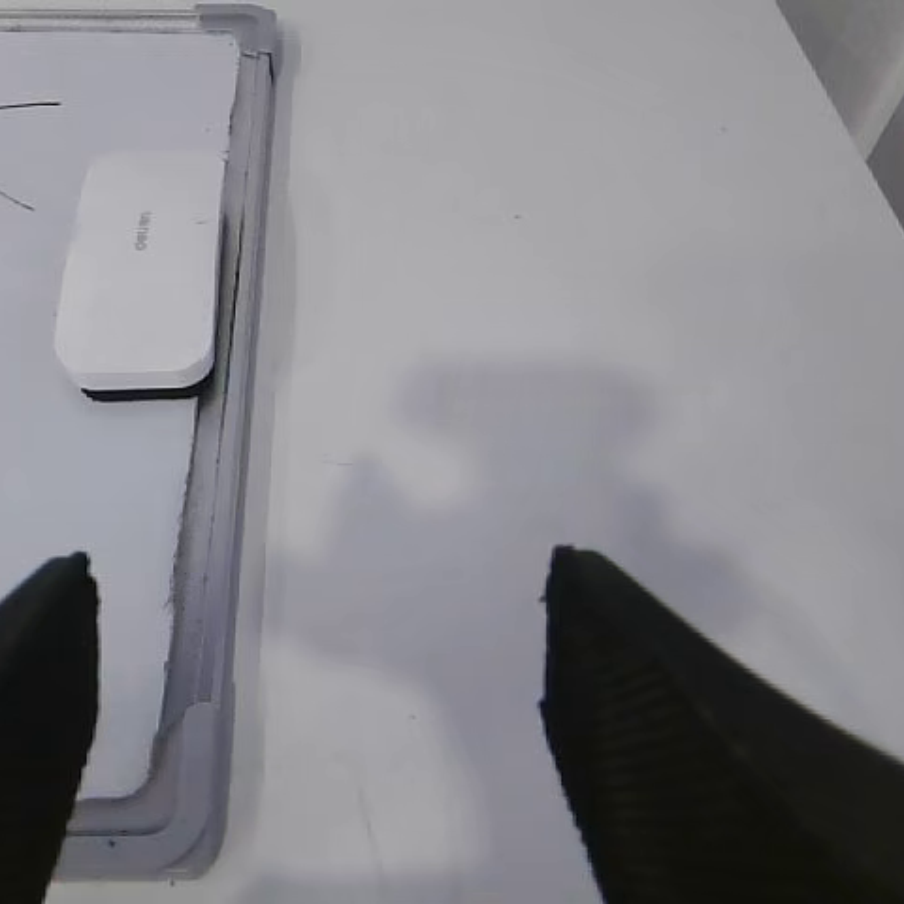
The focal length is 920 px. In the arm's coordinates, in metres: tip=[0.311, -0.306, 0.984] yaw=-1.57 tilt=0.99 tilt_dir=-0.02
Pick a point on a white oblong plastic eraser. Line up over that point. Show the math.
White oblong plastic eraser: pixel (136, 319)
Going straight down, the gripper lands at: (290, 837)
Error right in the picture ≈ -0.061 m
Error up in the picture ≈ 0.182 m
Picture right, in the arm's axes = (cos(yaw), sin(yaw)) = (cos(-1.57), sin(-1.57)) = (0.001, -1.000)
Picture up, in the arm's axes = (-sin(yaw), cos(yaw)) = (1.000, 0.001)
Move = error right · picture right + error up · picture up = -0.061 · (0.001, -1.000) + 0.182 · (1.000, 0.001) = (0.182, 0.061) m
Goal = tip + move = (0.311, -0.306) + (0.182, 0.061) = (0.493, -0.245) m
Distance to move = √(0.182² + 0.061²) = 0.192 m
Lined up to begin with (within 0.02 m)? 0.192 ≥ 0.02, so no
